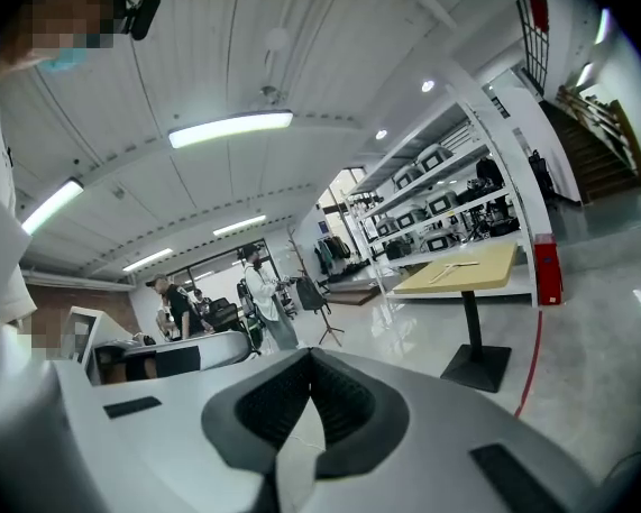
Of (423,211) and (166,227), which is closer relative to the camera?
(423,211)

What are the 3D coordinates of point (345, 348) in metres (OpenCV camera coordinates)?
(0.293, 1.062, 1.799)

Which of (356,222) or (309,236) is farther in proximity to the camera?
(309,236)

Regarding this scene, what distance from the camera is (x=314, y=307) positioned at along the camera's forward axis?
1962 mm

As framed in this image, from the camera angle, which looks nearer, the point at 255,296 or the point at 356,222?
the point at 255,296

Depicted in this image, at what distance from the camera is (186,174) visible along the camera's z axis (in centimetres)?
178.1

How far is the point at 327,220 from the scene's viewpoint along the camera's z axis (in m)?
5.55

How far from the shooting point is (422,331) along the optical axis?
1449 millimetres

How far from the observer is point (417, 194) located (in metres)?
2.04

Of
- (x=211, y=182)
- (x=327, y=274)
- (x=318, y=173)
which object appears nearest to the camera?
(x=211, y=182)

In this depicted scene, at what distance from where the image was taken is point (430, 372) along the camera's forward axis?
93.4 cm

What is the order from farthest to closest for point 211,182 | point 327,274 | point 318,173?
1. point 327,274
2. point 318,173
3. point 211,182

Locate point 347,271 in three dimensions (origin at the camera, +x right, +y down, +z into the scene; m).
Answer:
(0.872, 0.471, 5.428)

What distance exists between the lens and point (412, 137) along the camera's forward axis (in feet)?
4.43

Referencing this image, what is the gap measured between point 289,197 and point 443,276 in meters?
3.57

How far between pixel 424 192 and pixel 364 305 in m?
2.08

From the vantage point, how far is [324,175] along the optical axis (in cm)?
349.0

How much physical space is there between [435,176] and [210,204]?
3.42 meters

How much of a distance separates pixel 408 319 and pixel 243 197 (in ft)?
11.21

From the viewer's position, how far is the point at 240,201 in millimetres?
3165

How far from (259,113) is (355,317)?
2870mm

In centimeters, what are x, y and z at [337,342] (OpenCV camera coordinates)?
(21.9, 108.9, 198.5)

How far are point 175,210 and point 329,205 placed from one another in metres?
4.45
